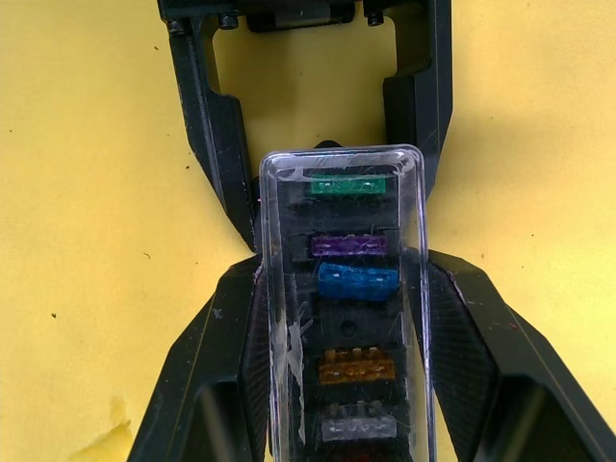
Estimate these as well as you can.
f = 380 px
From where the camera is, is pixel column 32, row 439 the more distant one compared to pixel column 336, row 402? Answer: yes
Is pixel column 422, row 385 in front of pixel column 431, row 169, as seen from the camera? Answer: yes
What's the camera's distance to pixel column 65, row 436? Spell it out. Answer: thirteen centimetres
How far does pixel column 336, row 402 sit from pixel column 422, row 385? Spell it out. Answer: two centimetres
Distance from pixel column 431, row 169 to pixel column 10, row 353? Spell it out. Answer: sixteen centimetres
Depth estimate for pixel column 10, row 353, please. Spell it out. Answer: thirteen centimetres
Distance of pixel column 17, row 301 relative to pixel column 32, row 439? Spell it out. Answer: five centimetres
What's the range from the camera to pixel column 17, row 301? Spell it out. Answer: thirteen centimetres
